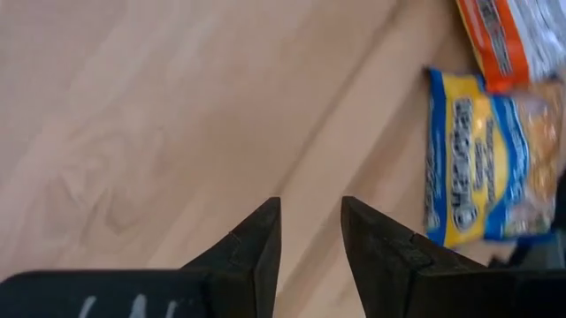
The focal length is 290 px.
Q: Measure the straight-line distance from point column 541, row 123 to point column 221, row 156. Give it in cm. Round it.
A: 24
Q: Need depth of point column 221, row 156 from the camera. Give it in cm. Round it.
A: 19
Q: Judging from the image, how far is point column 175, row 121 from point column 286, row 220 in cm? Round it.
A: 10
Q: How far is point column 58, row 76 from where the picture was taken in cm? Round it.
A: 16
